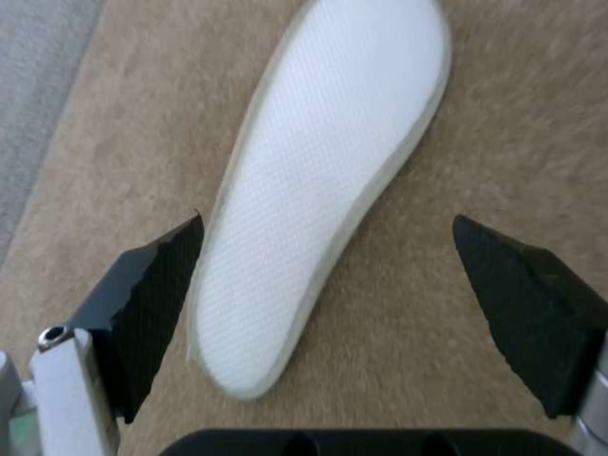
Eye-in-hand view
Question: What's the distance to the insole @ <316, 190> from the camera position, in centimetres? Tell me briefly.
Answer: The estimated depth of the insole @ <316, 190> from the camera is 16.6 centimetres.

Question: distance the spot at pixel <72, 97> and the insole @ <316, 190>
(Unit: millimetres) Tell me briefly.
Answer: Going straight from the spot at pixel <72, 97> to the insole @ <316, 190> covers 404 millimetres.

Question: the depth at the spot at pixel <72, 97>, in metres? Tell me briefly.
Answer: The depth of the spot at pixel <72, 97> is 0.397 metres.

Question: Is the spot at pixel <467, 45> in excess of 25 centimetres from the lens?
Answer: No.

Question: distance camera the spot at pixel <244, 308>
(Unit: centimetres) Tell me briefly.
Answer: The depth of the spot at pixel <244, 308> is 17.1 centimetres.

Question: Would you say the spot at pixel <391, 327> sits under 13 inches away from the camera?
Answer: Yes.

